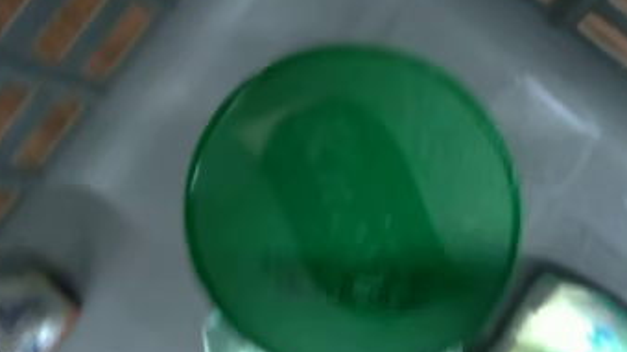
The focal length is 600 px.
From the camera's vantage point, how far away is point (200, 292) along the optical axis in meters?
0.207

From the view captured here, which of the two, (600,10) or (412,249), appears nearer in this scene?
(412,249)

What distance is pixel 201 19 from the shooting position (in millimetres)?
199

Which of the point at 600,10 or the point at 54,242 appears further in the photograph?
the point at 54,242

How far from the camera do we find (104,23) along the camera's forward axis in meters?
0.173

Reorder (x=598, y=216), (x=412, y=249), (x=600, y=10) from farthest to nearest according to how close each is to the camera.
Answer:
(x=598, y=216), (x=600, y=10), (x=412, y=249)

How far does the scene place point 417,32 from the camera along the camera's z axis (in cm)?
19.1

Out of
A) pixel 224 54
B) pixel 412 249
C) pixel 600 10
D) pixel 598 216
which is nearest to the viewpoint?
pixel 412 249

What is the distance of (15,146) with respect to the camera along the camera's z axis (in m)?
0.181

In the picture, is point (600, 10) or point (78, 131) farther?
point (78, 131)

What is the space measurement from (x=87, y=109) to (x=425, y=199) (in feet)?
0.425

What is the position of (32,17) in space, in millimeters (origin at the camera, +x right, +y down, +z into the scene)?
(-70, -40, 151)

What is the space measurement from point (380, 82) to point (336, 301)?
0.043 metres

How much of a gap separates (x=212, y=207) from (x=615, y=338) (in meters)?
0.121

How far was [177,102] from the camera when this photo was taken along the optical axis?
207 mm

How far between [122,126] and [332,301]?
122 millimetres

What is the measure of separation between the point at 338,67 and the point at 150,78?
10.9 centimetres

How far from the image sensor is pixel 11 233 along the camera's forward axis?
208 millimetres

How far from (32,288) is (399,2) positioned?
0.153 metres

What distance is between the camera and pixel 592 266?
0.598 feet

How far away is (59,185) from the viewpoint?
0.208 meters

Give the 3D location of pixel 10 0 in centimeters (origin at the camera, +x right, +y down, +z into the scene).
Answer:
(-7.1, -4.1, 14.1)

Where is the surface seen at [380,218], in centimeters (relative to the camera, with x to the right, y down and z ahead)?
(1.3, 0.8, 11.3)
